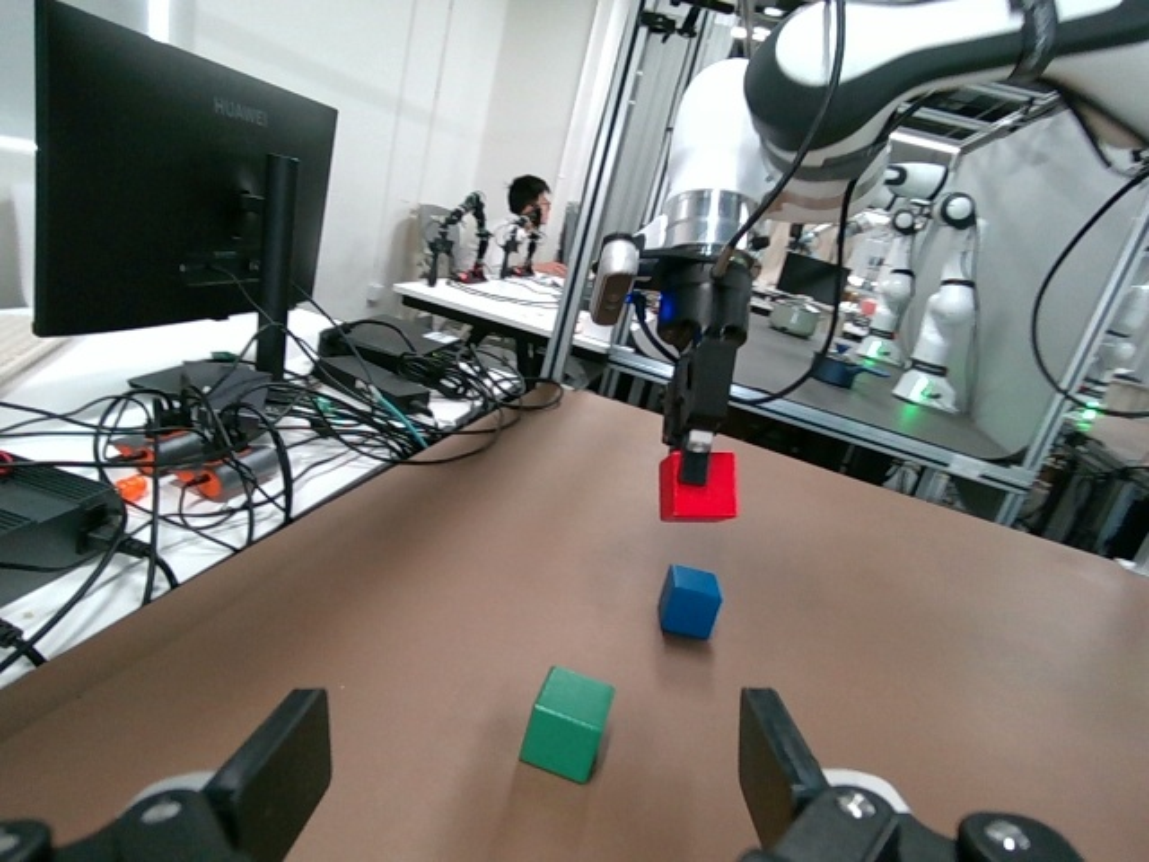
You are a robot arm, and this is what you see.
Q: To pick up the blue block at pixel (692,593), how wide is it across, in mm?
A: 56 mm
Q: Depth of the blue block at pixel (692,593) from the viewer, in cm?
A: 66.1 cm
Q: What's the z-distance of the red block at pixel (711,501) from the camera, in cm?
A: 53.3 cm
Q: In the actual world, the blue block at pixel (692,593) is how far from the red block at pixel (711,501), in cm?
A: 16.2 cm
